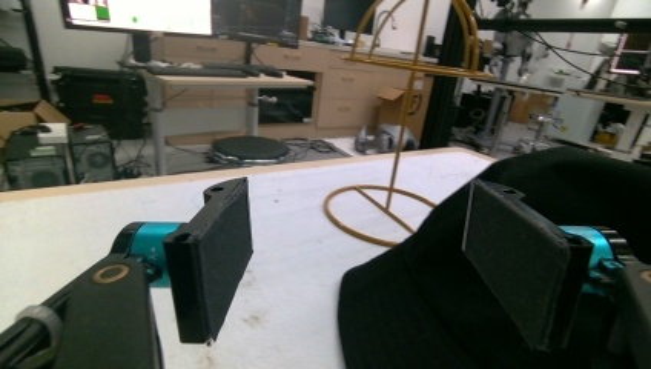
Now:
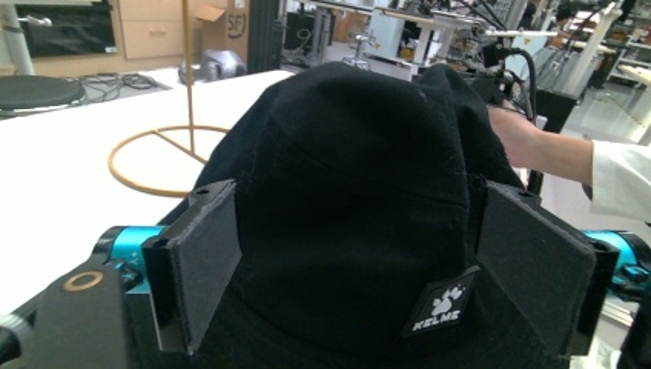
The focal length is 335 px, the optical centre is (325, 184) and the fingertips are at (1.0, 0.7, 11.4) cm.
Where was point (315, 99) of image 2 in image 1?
[548, 176]
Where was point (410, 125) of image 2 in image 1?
out of view
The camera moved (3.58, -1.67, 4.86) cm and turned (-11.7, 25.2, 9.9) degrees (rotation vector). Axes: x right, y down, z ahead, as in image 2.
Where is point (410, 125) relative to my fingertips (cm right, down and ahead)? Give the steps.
In image 1: out of view, so can't triangulate
Estimated depth ≈ 14.6 cm
Right of the camera = (x − centre x) × depth ÷ focal length = (410 − 325) × 14.6 ÷ 335 = 3.7 cm
Down from the camera = (y − centre y) × depth ÷ focal length = (125 − 184) × 14.6 ÷ 335 = -2.6 cm
Offset = (right, down, depth) − fingertips = (3.7, -2.6, 14.6) − (1.0, 0.7, 11.4) = (2.7, -3.3, 3.2) cm
Is that point where the fingertips would close? no
